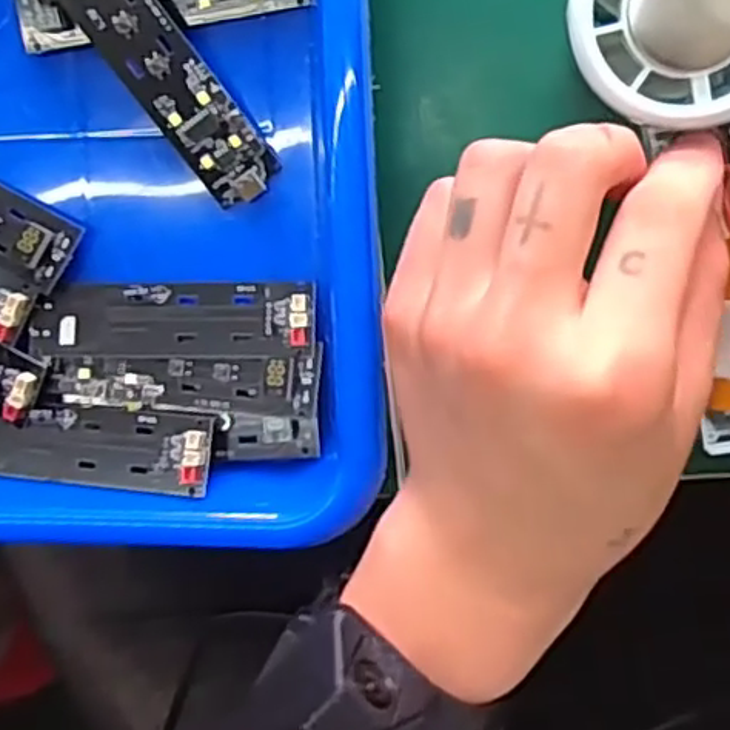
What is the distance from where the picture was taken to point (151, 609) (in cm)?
44.1

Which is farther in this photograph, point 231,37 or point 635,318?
point 231,37

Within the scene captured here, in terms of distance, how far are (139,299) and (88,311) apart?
0.019 meters

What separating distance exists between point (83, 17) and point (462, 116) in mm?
121

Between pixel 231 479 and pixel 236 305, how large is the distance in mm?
53

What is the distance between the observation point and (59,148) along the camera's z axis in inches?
10.96

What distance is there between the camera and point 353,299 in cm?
25.1

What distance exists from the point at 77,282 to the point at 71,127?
0.050 metres

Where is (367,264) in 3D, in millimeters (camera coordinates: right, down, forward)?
(1, -29, 250)

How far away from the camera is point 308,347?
0.889 ft

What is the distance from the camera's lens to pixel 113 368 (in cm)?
28.4

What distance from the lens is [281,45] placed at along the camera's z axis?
0.264 metres

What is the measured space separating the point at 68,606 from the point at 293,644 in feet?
0.740

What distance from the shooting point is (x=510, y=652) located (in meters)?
0.255

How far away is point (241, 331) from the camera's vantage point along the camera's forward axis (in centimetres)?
27.5

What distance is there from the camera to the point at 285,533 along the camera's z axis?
0.876 feet

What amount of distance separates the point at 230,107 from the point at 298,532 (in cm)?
12.8

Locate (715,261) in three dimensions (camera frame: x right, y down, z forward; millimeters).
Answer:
(90, -27, 224)

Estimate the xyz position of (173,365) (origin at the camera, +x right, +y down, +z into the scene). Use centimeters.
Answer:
(-5.9, -0.1, 27.9)
